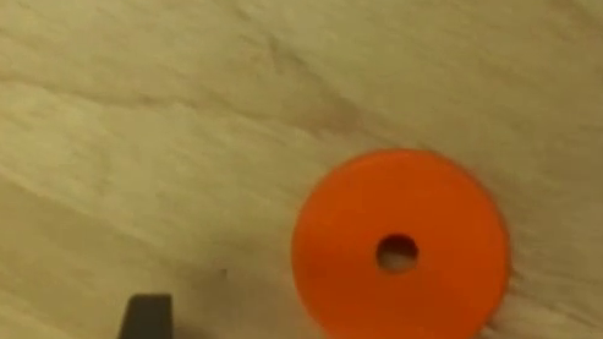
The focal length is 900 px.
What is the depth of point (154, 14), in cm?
16.4
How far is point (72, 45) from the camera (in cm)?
16.7
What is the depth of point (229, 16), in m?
0.163
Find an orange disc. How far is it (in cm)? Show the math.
Pixel: (399, 233)
Edge pixels: (314, 318), (486, 193)
Size in the image = √((486 - 314)² + (318 - 193)²) = 213 px
Real size ≈ 3.6 cm
Distance from the camera = focal length × real size / size in the image = 900 × 3.6 / 213 = 15.2 cm
